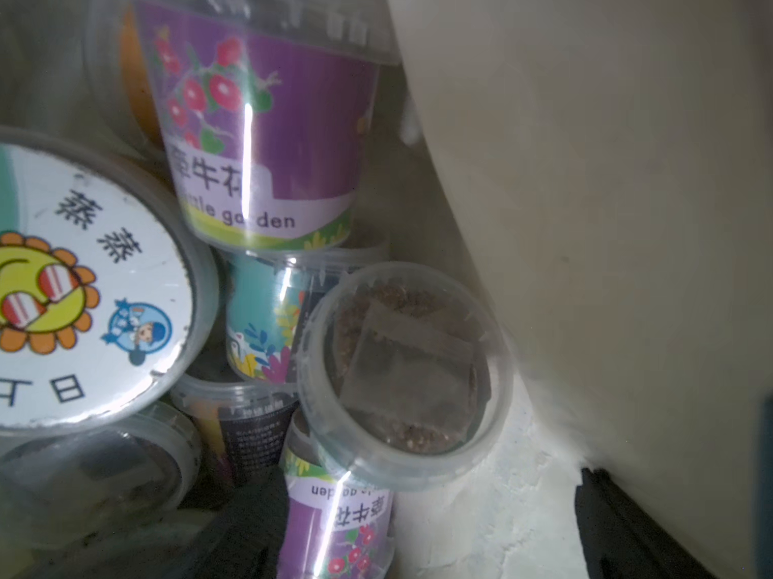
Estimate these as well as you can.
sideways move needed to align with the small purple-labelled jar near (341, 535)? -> 3.4 centimetres to the left
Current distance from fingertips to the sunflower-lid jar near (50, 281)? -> 12.8 centimetres
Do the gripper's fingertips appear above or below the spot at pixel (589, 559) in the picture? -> above
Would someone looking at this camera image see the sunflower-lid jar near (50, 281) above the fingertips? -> yes
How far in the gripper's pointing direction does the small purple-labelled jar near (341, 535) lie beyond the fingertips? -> 1.4 centimetres
